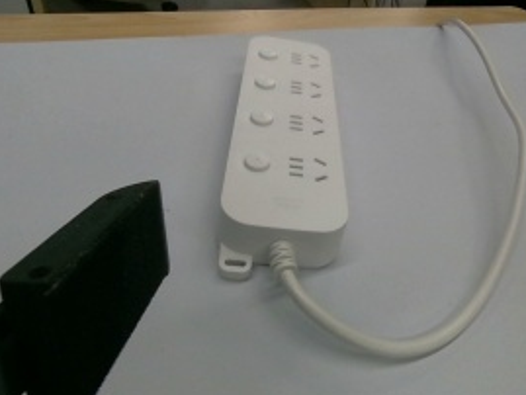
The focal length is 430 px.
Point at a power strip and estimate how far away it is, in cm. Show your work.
Pixel: (286, 147)
Edge pixels: (227, 157), (342, 161)
Apparent span = √((342 − 227)² + (161 − 157)²) = 115 px
Actual span ≈ 6.7 cm
Distance = focal length × actual span / apparent span = 430 × 6.7 / 115 = 25.1 cm
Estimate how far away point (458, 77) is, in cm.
43.5
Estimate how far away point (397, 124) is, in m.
0.352
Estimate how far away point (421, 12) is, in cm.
60.7
